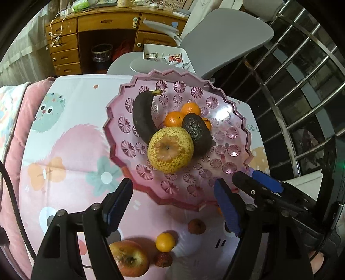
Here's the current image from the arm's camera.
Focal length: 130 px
Operator: Give me the depth of the dark banana @ (141, 116).
Robot: I'd estimate 21.0 cm.
Operator: Tell me which of the avocado @ (197, 134) and pixel (107, 45) sits nearer to the lens.
Robot: The avocado @ (197, 134) sits closer.
Operator: How far is the avocado @ (197, 134) from the dark banana @ (141, 116)?
Robot: 9.6 cm or so.
Operator: So how far away from us is the strawberry @ (163, 260) in this picture?
Robot: 15.2 cm or so.
Operator: depth of the pink bowl @ (120, 138)
Robot: 18.3 cm or so.
